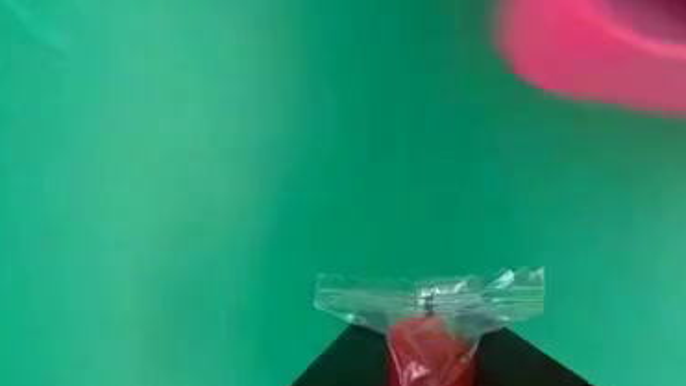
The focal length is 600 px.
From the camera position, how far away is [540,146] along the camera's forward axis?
0.177 metres

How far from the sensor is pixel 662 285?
0.581 feet

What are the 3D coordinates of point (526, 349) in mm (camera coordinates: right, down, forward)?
(26, 23, 84)

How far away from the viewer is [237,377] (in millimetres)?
167

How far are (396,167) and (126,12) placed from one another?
0.288 feet

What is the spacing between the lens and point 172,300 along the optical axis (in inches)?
6.60

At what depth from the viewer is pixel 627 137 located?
179mm

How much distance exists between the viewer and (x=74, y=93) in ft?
0.554

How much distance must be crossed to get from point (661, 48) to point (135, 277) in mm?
139

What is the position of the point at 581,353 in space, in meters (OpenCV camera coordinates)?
(0.071, 0.048, 0.174)

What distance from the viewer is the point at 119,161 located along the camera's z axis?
0.169 m

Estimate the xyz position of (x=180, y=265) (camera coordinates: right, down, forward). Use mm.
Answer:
(-46, 21, 168)

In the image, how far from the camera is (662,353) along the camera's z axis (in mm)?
176

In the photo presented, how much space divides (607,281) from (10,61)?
182 millimetres

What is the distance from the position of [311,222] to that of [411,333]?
0.084 metres

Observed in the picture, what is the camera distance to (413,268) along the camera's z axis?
17.2 cm

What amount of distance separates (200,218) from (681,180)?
0.467 feet
